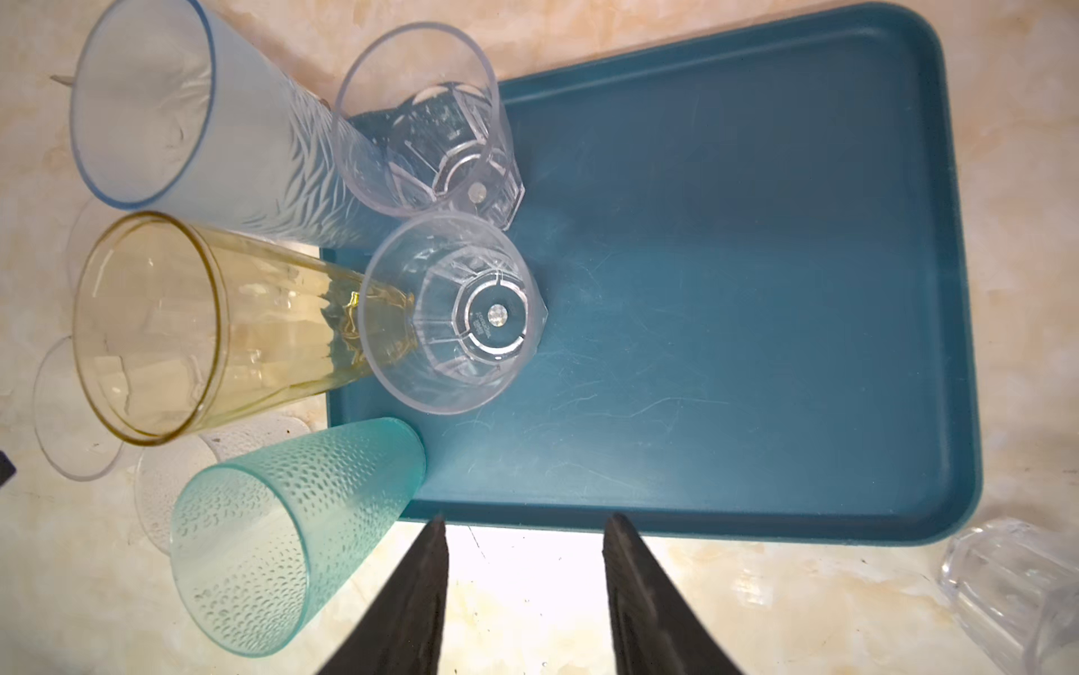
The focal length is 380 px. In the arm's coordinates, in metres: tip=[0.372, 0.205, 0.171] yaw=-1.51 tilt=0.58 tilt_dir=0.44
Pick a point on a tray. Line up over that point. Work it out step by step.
Tray: at (759, 293)
Where the gripper would land: (585, 427)
Gap right in the picture ≈ 0.103 m
Gap up in the picture ≈ 0.079 m
Picture right, in the arm's axes = (cos(yaw), sin(yaw)) = (cos(-1.51), sin(-1.51)) = (0.061, -0.998)
Picture up, in the arm's axes = (-sin(yaw), cos(yaw)) = (0.998, 0.061)
Move = gap right · picture right + gap up · picture up = 0.103 · (0.061, -0.998) + 0.079 · (0.998, 0.061) = (0.085, -0.098) m
New position = tip + move = (0.372, 0.205) + (0.085, -0.098) = (0.457, 0.107) m
Length of the move = √(0.085² + (-0.098)²) = 0.130 m
Already lined up (within 0.02 m)? 0.130 ≥ 0.02, so no
